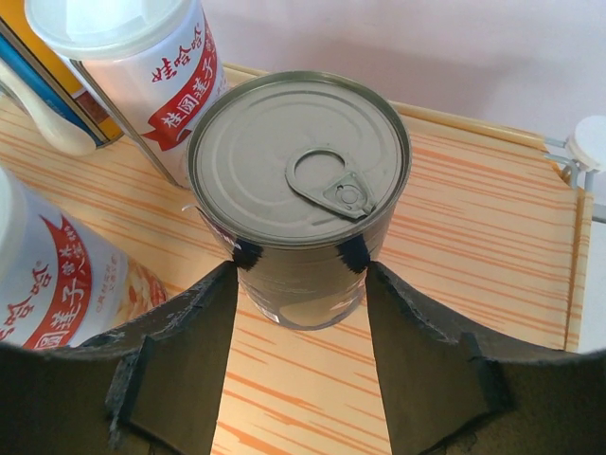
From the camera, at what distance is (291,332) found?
20.2 centimetres

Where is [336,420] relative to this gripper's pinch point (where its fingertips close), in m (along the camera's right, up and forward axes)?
(0.017, -0.079, 0.033)

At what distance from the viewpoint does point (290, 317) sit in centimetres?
17.3

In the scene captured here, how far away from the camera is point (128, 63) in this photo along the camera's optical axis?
147 millimetres

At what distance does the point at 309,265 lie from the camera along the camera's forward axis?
119mm

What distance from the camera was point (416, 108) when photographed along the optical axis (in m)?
0.25

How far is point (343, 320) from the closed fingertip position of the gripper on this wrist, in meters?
0.07

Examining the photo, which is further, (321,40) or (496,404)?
(321,40)

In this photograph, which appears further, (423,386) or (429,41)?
(429,41)

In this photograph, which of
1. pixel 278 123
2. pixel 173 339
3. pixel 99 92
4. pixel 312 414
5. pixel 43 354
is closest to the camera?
pixel 43 354

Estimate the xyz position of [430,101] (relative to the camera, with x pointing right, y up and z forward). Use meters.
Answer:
(0.155, 0.156, 0.458)

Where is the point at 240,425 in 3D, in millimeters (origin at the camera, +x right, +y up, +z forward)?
(-33, -100, 185)

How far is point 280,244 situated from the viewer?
0.353ft

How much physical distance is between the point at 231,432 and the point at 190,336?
0.413 ft

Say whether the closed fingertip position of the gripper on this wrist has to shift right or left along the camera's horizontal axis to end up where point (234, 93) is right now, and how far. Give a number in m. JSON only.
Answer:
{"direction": "left", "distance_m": 0.024}

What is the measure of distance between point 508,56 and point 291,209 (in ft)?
1.23

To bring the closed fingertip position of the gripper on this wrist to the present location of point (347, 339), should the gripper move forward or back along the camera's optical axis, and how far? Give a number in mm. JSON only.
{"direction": "forward", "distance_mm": 49}

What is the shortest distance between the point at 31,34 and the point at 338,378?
23.1 centimetres

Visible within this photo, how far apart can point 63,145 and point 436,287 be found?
0.24 metres

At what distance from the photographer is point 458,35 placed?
1.206 feet

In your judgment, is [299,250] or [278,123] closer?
[299,250]

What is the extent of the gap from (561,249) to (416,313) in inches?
6.46

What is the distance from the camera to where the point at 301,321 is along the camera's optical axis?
0.18m

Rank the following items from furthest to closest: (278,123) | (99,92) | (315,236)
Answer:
1. (99,92)
2. (278,123)
3. (315,236)

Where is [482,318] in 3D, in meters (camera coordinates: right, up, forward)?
(0.094, -0.048, 0.196)

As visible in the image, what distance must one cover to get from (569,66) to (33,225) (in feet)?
1.49

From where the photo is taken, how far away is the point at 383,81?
451mm
